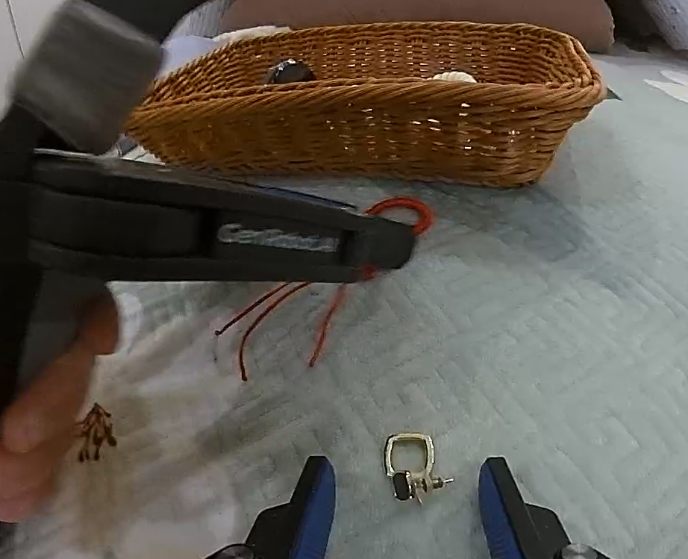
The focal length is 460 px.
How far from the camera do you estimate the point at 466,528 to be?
0.104m

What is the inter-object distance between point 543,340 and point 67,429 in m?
0.157

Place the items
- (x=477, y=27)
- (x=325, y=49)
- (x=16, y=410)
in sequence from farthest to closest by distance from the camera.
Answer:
(x=325, y=49), (x=477, y=27), (x=16, y=410)

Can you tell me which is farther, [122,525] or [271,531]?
[122,525]

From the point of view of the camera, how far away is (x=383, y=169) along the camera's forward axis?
24.1 centimetres

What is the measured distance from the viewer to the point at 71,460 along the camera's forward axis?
0.142m

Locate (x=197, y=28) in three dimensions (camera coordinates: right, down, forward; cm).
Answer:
(-27.6, -46.1, 71.6)

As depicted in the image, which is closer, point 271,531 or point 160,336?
point 271,531

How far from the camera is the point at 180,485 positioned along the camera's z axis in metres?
0.129

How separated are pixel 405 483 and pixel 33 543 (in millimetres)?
137

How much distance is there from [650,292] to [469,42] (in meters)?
0.248

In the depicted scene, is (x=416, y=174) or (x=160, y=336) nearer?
(x=160, y=336)

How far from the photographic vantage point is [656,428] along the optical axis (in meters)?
0.112

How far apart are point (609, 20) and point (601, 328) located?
559 mm

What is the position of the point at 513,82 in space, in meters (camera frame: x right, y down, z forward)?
(0.122, -0.155, 0.311)

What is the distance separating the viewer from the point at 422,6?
55.5cm

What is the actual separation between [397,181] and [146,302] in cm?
14.0

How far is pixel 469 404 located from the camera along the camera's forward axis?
0.133m

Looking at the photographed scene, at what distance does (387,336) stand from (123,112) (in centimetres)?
11.4

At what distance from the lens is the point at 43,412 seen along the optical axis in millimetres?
102

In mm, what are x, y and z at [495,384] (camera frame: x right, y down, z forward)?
(48, 33, 137)

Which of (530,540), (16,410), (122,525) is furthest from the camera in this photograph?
(122,525)

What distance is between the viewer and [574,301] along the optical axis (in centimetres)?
15.9
